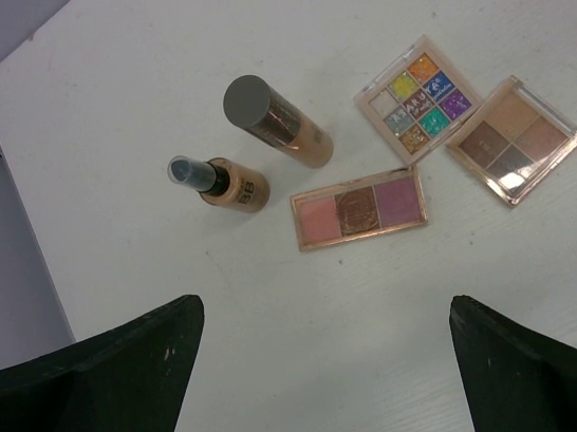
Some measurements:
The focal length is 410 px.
Tell me if the grey cap is further right than the fingers. (yes/no)
Answer: No
how far do the fingers have to go forward to get to the grey cap
Answer: 0.134 meters
